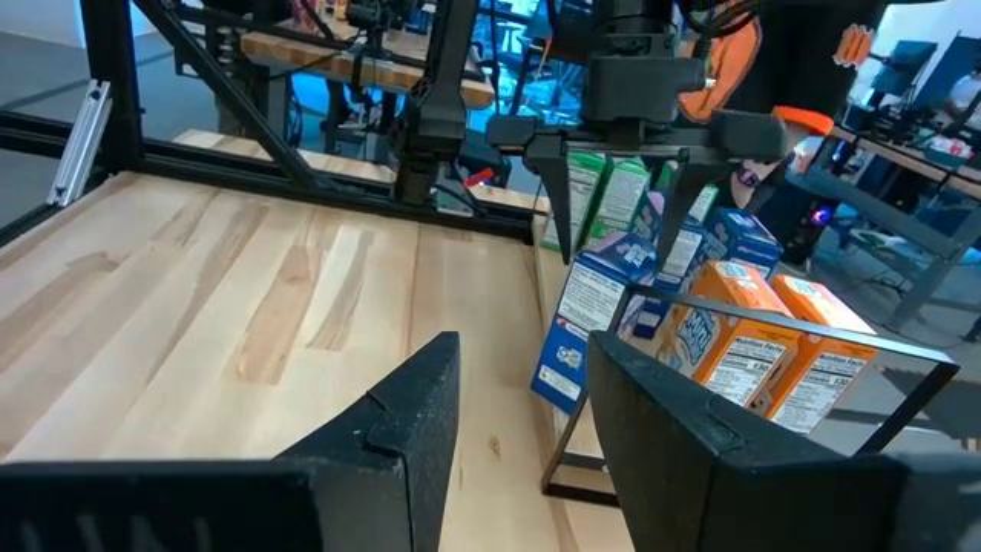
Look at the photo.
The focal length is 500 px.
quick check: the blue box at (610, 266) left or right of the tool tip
right

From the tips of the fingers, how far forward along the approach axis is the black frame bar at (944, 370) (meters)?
0.157 m

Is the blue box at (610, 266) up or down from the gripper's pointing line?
down

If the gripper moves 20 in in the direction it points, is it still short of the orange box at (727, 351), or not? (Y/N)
N

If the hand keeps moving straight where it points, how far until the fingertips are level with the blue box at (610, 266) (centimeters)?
20.5 cm

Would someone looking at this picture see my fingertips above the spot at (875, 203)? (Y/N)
N

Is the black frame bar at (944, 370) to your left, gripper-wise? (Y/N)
N

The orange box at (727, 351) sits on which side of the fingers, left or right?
right

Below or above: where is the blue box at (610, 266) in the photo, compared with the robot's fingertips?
above

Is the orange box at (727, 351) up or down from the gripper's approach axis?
down

